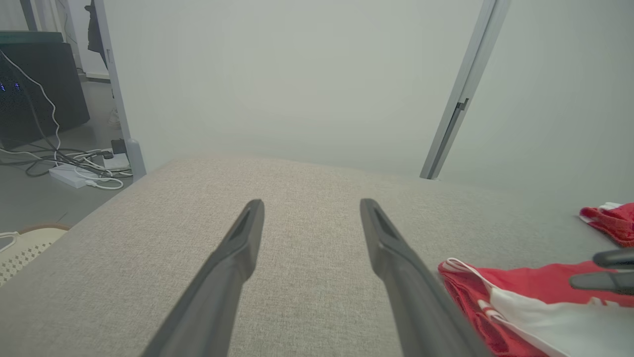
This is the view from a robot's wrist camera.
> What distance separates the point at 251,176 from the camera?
16.8 inches
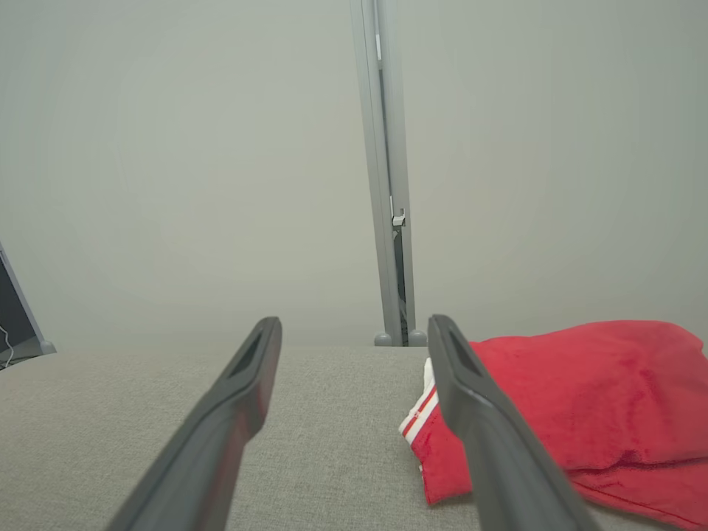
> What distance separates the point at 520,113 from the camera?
23.0 inches
